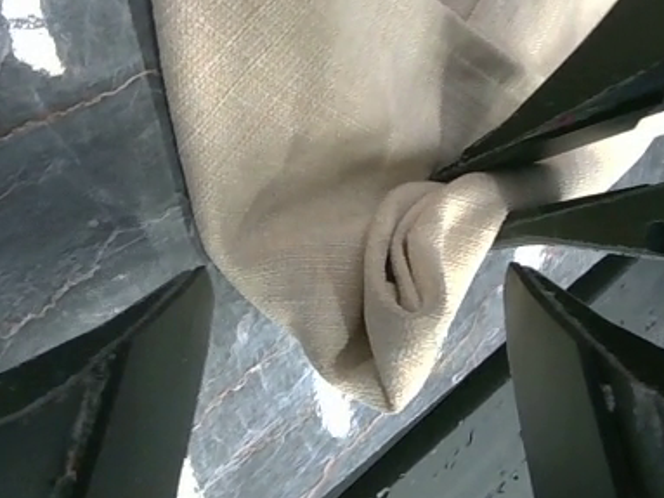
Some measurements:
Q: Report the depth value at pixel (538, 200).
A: About 20 cm.
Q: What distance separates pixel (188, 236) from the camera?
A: About 16 cm.
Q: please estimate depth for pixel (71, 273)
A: About 15 cm.
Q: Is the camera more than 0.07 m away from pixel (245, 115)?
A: Yep.
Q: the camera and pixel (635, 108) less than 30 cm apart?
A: Yep.
